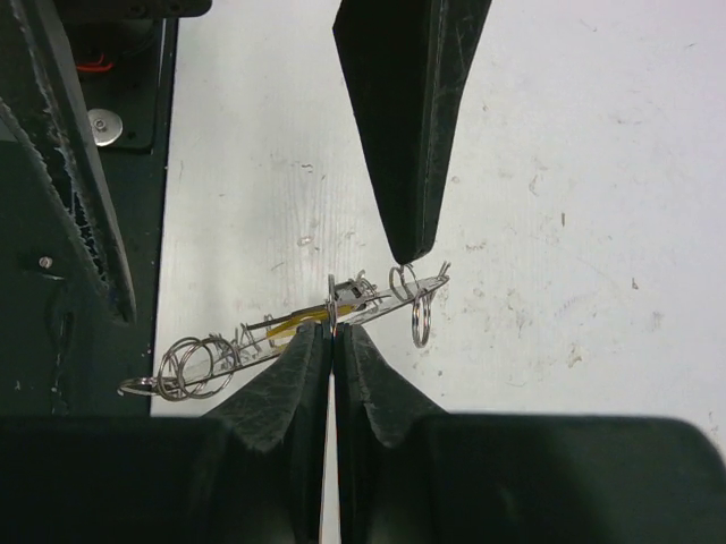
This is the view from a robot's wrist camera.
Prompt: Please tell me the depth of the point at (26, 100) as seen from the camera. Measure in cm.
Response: ~7.7cm.

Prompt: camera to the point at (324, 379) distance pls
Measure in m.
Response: ~0.121m.

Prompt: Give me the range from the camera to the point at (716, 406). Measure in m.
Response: ~0.477m.

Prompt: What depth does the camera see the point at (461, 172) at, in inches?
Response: ~17.2in.

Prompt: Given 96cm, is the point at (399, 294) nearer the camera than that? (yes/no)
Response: Yes.

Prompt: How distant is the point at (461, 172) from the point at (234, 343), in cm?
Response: ~24.2cm.

